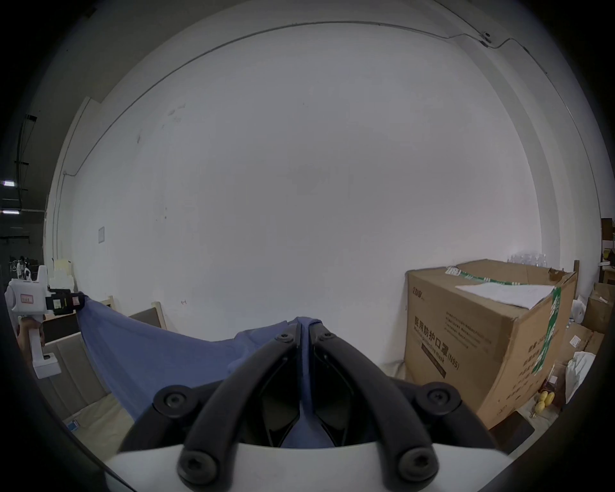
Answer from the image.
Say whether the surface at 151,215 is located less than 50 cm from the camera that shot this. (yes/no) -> no
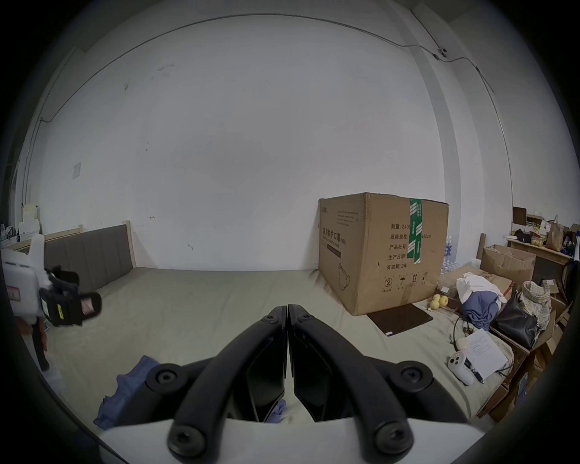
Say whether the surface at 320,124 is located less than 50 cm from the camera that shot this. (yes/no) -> no
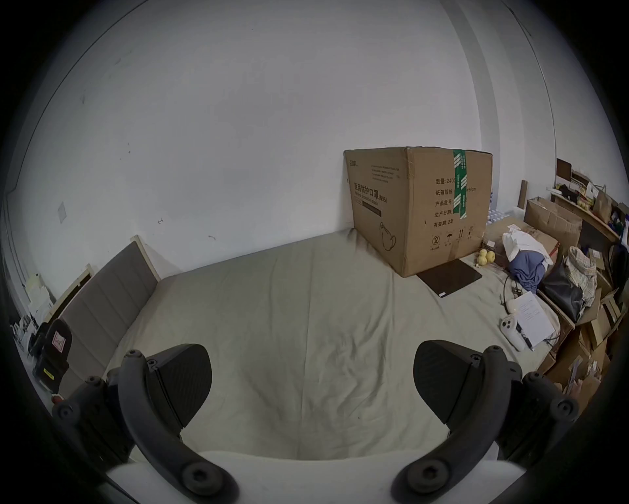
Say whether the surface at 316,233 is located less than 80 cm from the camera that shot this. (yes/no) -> no
